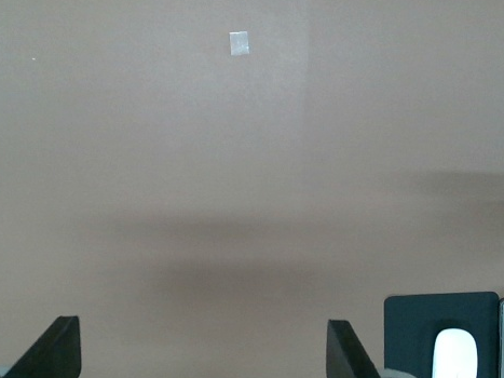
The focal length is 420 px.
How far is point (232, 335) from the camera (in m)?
0.60
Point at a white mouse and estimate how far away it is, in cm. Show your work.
Pixel: (454, 367)
Edges: (432, 365), (475, 367)
Size in the image = sqrt((475 - 432)^2 + (367 - 365)^2) = 43 px
Physical size: about 5.9 cm
Distance = focal length * physical size / size in the image = 420 * 5.9 / 43 = 57.6 cm
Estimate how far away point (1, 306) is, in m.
0.60
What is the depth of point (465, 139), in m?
0.56
